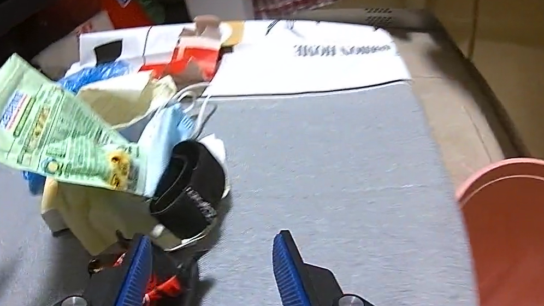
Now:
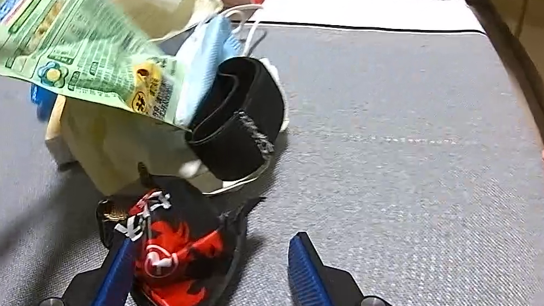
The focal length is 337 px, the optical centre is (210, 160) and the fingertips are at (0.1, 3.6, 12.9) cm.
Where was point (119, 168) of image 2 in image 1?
[103, 234]
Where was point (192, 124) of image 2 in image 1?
[155, 196]
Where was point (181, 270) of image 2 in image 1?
out of view
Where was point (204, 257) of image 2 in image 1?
[167, 296]
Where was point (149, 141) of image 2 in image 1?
[124, 211]
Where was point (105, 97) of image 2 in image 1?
[91, 180]
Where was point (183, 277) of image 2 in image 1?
out of view
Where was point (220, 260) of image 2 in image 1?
[179, 298]
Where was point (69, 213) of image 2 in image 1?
[64, 270]
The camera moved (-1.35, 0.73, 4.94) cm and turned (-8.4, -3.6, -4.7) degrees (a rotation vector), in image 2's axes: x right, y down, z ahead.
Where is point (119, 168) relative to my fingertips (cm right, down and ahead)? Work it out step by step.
Same point in image 1: (103, 234)
Lens distortion: small
With the camera's turn undone = (103, 234) rotated by (8.4, 3.6, 4.7) degrees = (124, 175)
Disparity in y = 175 - 168 = 7 px, too small to triangulate
Estimated depth ≈ 14.8 cm
Right of the camera = (x - centre x) * depth / focal length = (119 - 210) * 14.8 / 337 = -4.0 cm
Down from the camera = (y - centre y) * depth / focal length = (168 - 160) * 14.8 / 337 = 0.4 cm
Offset = (right, down, depth) - fingertips = (-4.0, 0.4, 14.8) - (0.1, 3.6, 12.9) = (-4.1, -3.2, 1.9) cm
Between the fingers? no
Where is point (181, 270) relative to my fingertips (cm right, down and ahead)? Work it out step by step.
Same point in image 1: out of view, so can't triangulate
Estimated depth ≈ 11.9 cm
Right of the camera = (x - centre x) * depth / focal length = (181 - 210) * 11.9 / 337 = -1.0 cm
Down from the camera = (y - centre y) * depth / focal length = (270 - 160) * 11.9 / 337 = 3.9 cm
Offset = (right, down, depth) - fingertips = (-1.0, 3.9, 11.9) - (0.1, 3.6, 12.9) = (-1.1, 0.3, -1.0) cm
Between the fingers? yes
